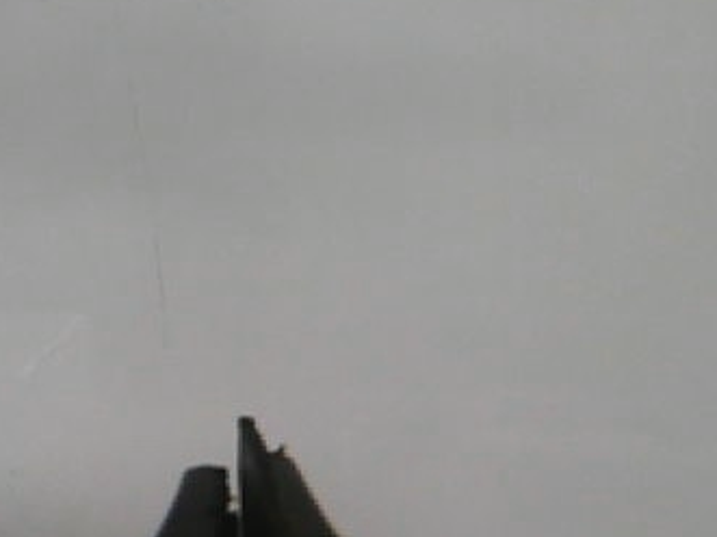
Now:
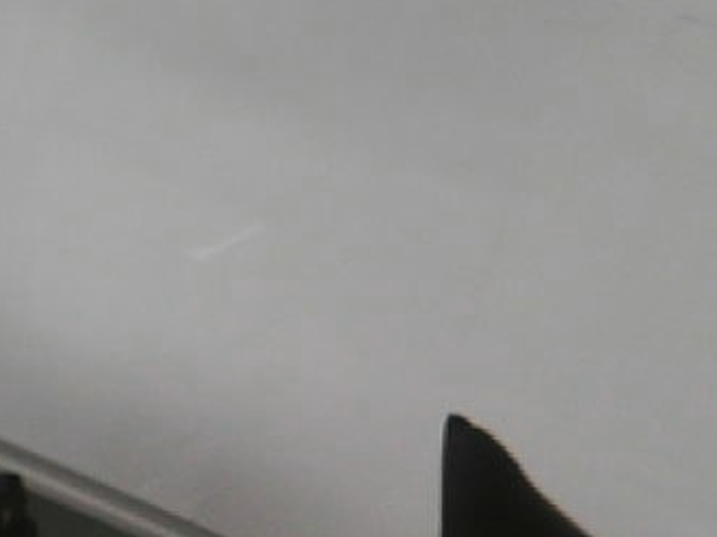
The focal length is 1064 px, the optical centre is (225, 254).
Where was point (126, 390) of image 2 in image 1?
out of view
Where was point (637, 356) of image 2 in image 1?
[344, 300]
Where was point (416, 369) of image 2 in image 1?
[156, 391]
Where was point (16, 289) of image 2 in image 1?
out of view
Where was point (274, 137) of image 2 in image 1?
out of view
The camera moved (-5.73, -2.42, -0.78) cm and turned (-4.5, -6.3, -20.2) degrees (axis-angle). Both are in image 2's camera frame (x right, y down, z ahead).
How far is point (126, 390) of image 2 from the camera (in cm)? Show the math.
Match in image 1: out of view, so can't triangulate
Depth: about 38.9 cm
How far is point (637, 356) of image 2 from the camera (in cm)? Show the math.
Match in image 1: (344, 300)
Lens distortion: small
Corrected for the turn = (344, 300) rotated by (4.5, 6.3, 20.2) degrees = (453, 278)
Shift in x = 453 - 637 = -184 px
Pixels from centre = 453 - 225 = 228 px
Depth = (focal length * move right - pixels from centre * move ahead) / shift = (1064 * (-5.73) - 228 * (-0.78)) / (-184) = (-6096.72 - (-177.84)) / (-184) = -5918.88 / (-184) = 32.2 cm
